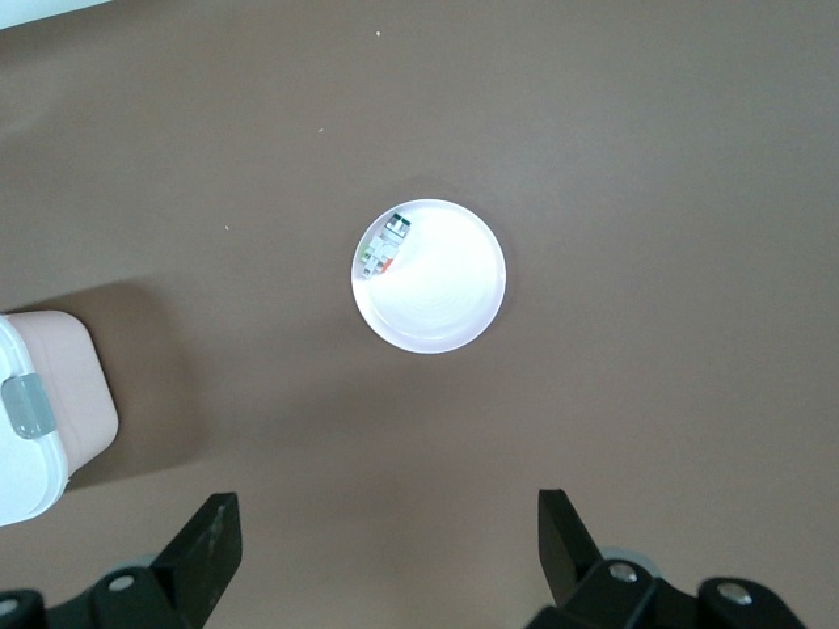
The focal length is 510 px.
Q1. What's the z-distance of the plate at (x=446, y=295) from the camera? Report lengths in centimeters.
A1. The depth is 62.0 centimeters.

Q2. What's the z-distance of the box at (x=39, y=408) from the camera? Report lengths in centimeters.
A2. The depth is 51.8 centimeters.

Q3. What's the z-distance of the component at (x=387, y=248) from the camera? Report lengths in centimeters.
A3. The depth is 58.7 centimeters.

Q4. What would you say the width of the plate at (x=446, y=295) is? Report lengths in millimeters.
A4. roughly 185 millimeters

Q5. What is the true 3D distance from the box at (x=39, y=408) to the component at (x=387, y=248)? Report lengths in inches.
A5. Roughly 15.8 inches.

